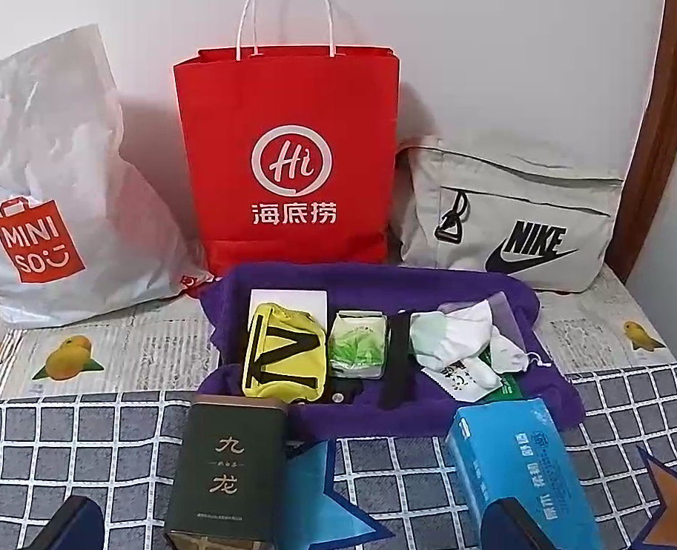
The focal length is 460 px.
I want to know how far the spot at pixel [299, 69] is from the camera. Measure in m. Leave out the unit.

0.428

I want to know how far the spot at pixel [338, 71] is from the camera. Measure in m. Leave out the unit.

0.434

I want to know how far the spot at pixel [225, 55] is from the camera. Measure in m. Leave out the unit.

0.506

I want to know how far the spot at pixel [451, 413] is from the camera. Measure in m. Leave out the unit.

0.381

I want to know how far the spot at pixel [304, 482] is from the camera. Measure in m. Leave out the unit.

0.352

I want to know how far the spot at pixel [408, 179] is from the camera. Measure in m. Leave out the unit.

0.575

